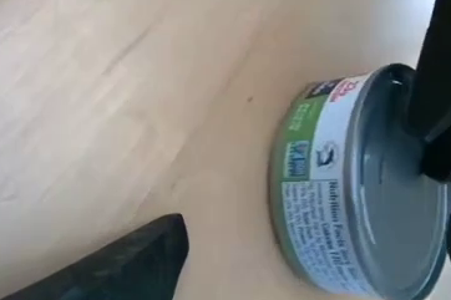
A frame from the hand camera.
Give me the fingertip distance to the tin at column 363, row 188.
[A] 2.2 centimetres
[B] 1.1 centimetres
A
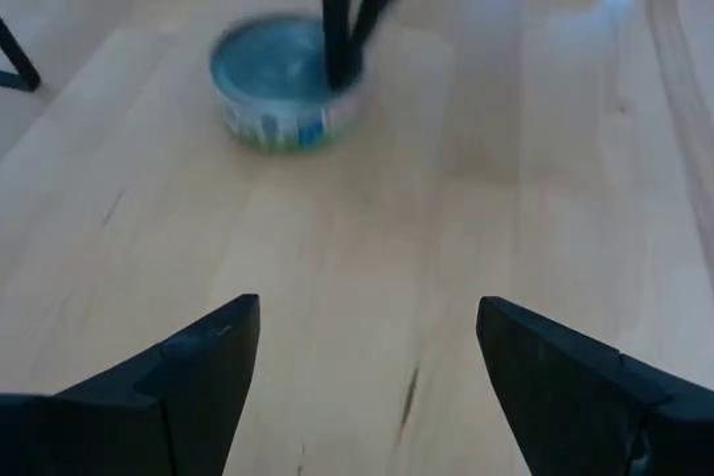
Give me the fingertip distance to the tin at column 283, row 79.
[A] 17.6 centimetres
[B] 32.5 centimetres
[C] 9.5 centimetres
[D] 5.1 centimetres
A
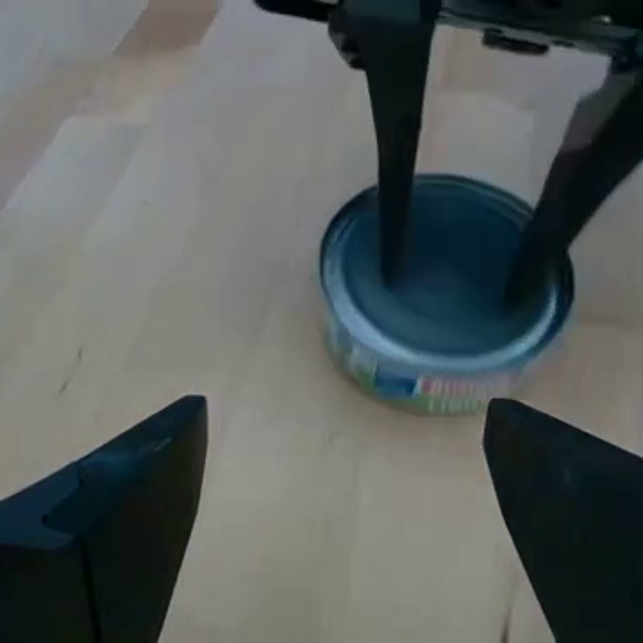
Give me the fingertip distance to the tin at column 447, row 304.
[A] 14.9 centimetres
[B] 10.6 centimetres
[C] 29.2 centimetres
[D] 20.9 centimetres
B
